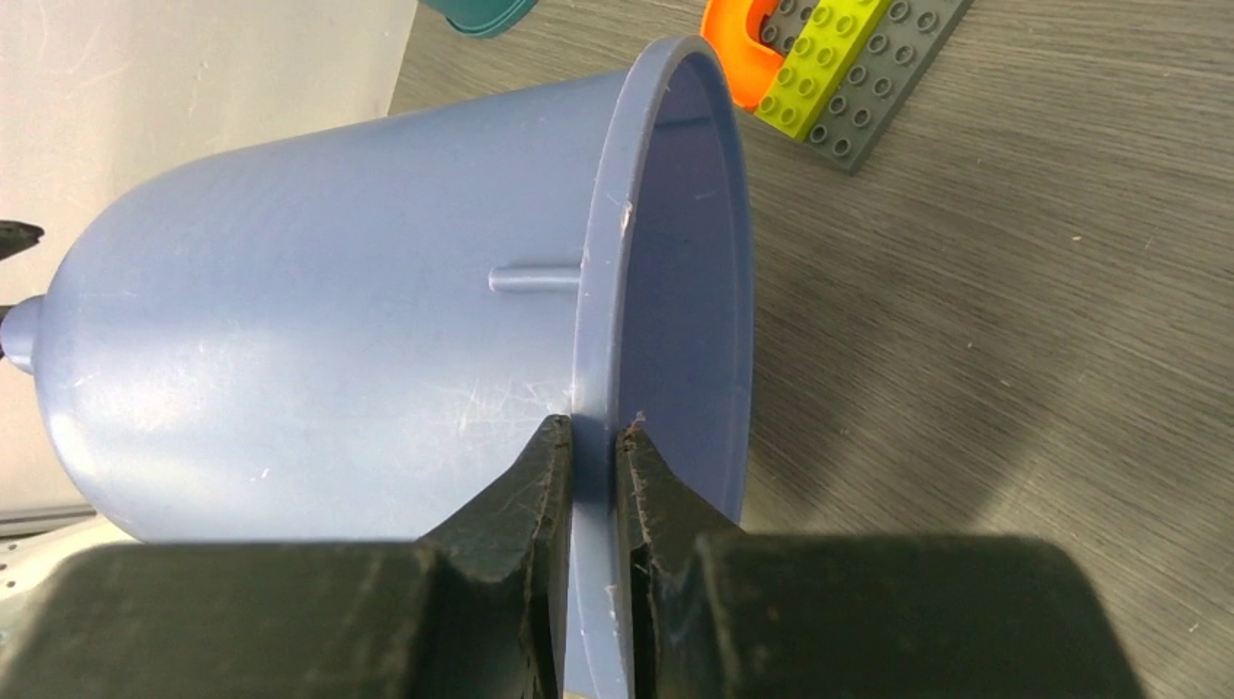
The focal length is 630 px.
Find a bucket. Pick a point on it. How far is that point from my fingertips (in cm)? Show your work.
Where the fingertips would meet: at (596, 434), depth ≈ 14.9 cm
Bucket: at (319, 324), depth ≈ 17.5 cm
Ahead = object depth - fingertip depth = 17.5 - 14.9 = 2.6 cm
Right of the fingertips ≈ -7.8 cm
Down from the fingertips ≈ -2.7 cm
Total distance = sqrt(ahead^2 + right^2 + down^2) = sqrt(2.6^2 + (-7.8)^2 + (-2.7)^2) = 8.7 cm
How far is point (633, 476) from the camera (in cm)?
10.5
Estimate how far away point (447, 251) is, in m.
0.164
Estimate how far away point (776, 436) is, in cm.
34.5
